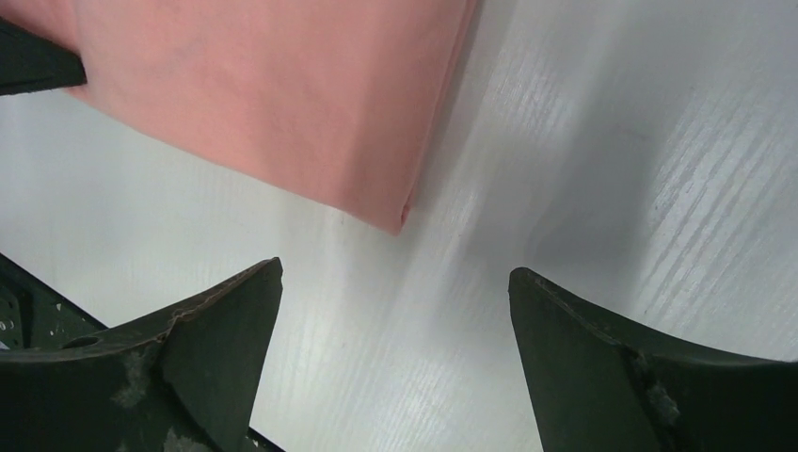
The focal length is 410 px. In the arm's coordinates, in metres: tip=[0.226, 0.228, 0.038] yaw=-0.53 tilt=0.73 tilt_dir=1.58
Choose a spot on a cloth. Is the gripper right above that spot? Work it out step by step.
Cloth: pixel (289, 87)
Going straight down, the gripper lands at: (420, 252)
Offset right in the picture ≈ -0.047 m
Offset up in the picture ≈ 0.066 m
Picture right, in the arm's axes = (cos(yaw), sin(yaw)) = (cos(-0.53), sin(-0.53)) = (0.863, -0.506)
Picture up, in the arm's axes = (-sin(yaw), cos(yaw)) = (0.506, 0.863)
Move = offset right × picture right + offset up × picture up = -0.047 × (0.863, -0.506) + 0.066 × (0.506, 0.863) = (-0.007, 0.081) m
Target = tip + move = (0.226, 0.228) + (-0.007, 0.081) = (0.219, 0.309) m
Length of the move = √((-0.007)² + 0.081²) = 0.081 m
Lined up (within 0.02 m)? 0.081 ≥ 0.02, so no
